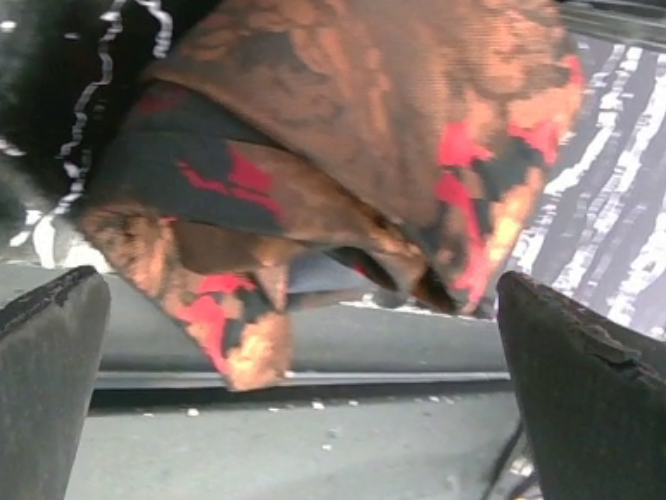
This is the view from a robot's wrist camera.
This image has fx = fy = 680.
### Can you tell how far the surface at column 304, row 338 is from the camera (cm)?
Maybe 25.6 cm.

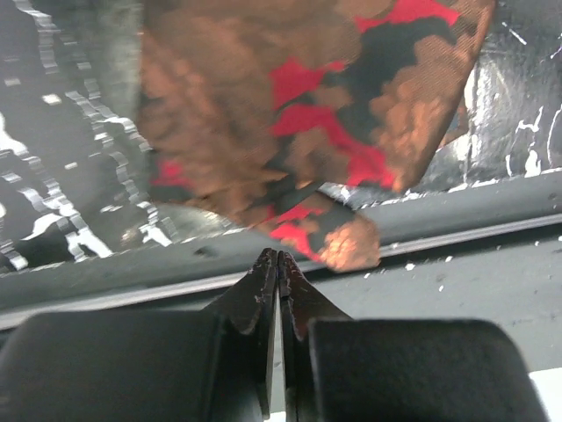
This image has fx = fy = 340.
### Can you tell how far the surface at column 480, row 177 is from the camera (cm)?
Maybe 16.9 cm.

